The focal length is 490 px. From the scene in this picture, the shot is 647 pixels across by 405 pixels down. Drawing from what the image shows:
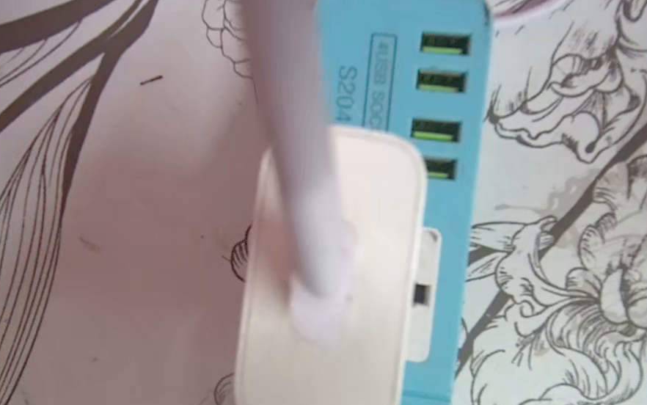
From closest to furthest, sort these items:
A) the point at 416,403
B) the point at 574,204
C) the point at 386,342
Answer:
the point at 386,342 → the point at 416,403 → the point at 574,204

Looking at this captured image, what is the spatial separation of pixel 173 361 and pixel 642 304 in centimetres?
15.2

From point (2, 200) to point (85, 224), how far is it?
31mm

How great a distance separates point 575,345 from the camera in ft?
0.52

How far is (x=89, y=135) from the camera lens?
0.17m

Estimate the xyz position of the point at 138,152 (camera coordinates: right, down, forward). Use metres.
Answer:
(-0.064, -0.015, 0.170)

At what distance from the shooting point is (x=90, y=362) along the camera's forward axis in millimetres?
160

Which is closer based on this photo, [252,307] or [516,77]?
[252,307]

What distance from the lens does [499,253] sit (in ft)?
0.53

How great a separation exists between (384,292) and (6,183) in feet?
0.51

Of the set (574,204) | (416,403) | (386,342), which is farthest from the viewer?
(574,204)

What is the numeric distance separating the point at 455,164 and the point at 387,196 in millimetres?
67

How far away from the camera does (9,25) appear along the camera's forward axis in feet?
0.58

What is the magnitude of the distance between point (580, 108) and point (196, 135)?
0.13 metres

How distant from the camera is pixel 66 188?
0.17 metres

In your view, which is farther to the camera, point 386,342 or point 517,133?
point 517,133

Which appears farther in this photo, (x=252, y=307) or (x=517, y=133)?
(x=517, y=133)

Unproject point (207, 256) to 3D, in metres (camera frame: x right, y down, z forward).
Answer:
(-0.040, 0.018, 0.164)

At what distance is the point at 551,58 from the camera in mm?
171

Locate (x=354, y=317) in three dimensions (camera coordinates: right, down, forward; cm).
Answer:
(0.4, 1.7, 7.3)

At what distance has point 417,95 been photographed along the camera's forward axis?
0.457 ft

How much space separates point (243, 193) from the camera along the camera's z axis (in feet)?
0.55

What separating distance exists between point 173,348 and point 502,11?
15.0 cm
